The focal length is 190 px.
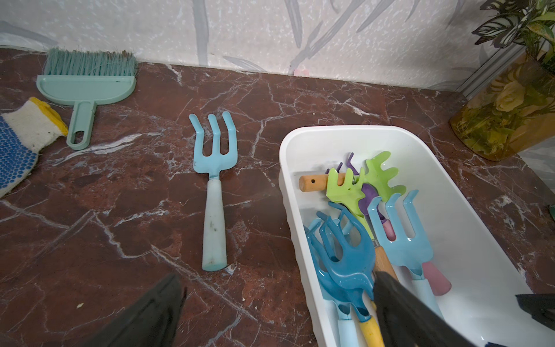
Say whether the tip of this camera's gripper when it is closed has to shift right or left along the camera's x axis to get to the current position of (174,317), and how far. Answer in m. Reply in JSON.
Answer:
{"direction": "left", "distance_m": 0.047}

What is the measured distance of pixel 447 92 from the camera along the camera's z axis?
58.8 cm

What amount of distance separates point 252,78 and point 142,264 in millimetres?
353

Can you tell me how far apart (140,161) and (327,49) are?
0.443m

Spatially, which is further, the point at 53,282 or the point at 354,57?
the point at 354,57

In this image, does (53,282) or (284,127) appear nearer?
(53,282)

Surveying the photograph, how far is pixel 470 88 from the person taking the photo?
24.50 inches

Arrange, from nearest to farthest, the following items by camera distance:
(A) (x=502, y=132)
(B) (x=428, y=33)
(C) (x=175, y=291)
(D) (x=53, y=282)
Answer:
(C) (x=175, y=291) → (D) (x=53, y=282) → (A) (x=502, y=132) → (B) (x=428, y=33)

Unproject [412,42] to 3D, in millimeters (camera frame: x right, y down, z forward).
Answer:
(342, -305, 488)

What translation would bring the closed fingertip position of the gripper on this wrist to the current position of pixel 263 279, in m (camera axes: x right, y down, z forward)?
(-0.015, 0.066, 0.130)

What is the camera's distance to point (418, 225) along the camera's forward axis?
27.1 cm

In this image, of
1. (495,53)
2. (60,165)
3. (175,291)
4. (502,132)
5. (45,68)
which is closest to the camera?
(175,291)

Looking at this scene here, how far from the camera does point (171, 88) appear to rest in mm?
343

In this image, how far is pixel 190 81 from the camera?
36.3 centimetres

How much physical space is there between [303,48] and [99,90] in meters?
0.391

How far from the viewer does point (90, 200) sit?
0.226 metres

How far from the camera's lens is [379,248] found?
25.4 cm

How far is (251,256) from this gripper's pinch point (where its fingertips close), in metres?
0.150

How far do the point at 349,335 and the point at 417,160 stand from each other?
0.258 metres

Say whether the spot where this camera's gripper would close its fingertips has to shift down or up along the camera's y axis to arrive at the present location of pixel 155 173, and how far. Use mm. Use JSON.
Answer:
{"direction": "up", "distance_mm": 49}

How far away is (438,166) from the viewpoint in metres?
0.288

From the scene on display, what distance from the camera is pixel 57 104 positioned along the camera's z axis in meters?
0.278

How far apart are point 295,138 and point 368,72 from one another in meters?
0.414

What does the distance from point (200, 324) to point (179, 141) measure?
22.1cm

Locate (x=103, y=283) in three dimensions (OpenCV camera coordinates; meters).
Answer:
(-0.171, 0.103, 0.191)

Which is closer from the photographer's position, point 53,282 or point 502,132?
point 53,282

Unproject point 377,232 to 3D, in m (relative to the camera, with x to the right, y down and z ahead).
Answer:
(0.142, 0.080, 0.273)
